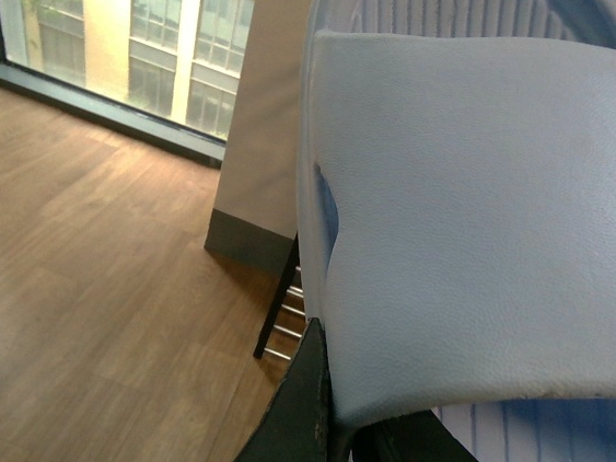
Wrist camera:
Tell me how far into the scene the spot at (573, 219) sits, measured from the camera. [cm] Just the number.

7.4

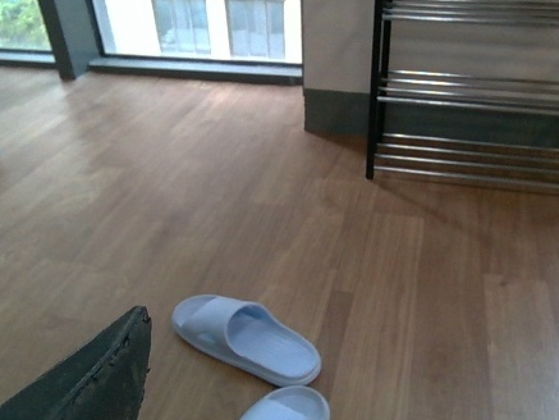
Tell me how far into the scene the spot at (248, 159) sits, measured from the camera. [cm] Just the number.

125.6

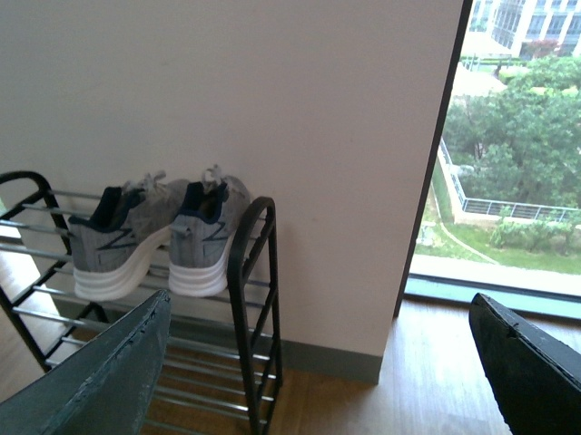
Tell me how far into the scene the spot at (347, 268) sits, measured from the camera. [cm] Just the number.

60.4

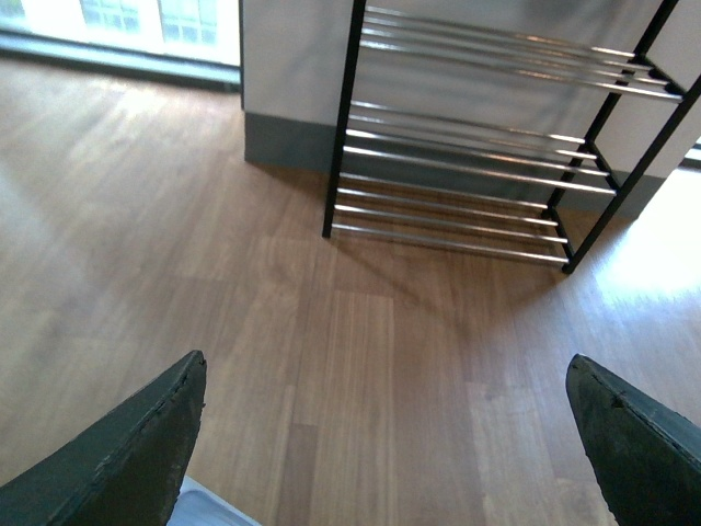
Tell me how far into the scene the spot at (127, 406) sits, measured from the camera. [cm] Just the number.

7.7

